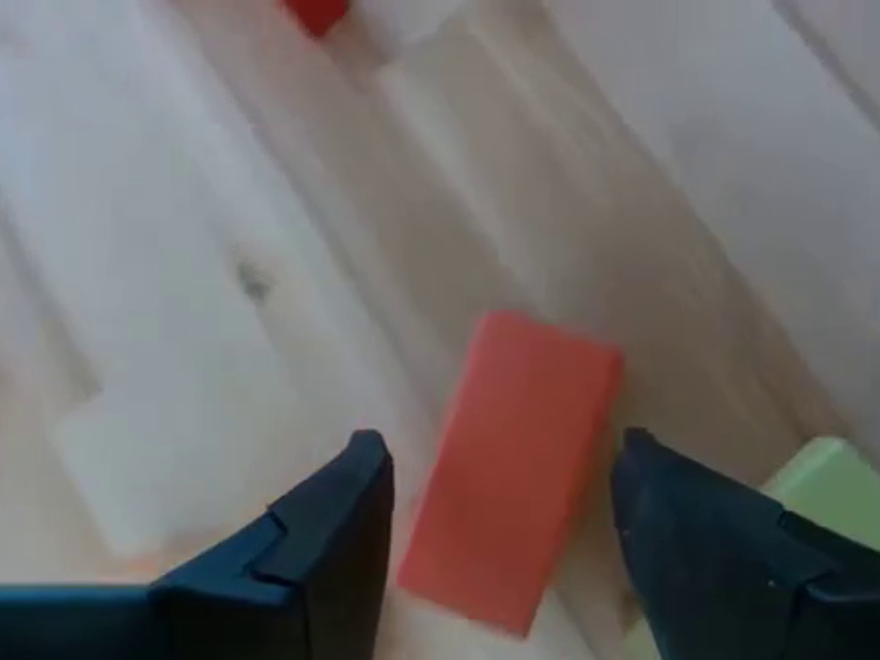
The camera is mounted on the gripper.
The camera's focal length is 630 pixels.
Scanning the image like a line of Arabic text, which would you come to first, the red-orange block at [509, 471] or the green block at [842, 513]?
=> the green block
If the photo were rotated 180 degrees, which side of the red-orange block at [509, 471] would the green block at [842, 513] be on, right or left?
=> left
